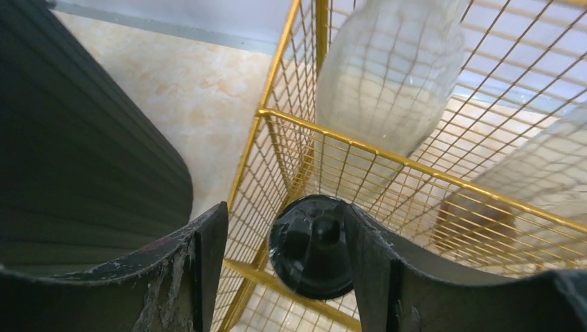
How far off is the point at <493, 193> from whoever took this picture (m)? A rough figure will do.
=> Looks like 0.12 m.
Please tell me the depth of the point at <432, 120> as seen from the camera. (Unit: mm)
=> Around 131 mm.
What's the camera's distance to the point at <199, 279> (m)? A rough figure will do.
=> Approximately 0.10 m.
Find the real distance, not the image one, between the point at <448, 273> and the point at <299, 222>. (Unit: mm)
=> It's about 114 mm.
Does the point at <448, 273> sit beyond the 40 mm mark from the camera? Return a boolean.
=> true
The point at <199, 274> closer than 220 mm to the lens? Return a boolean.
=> true
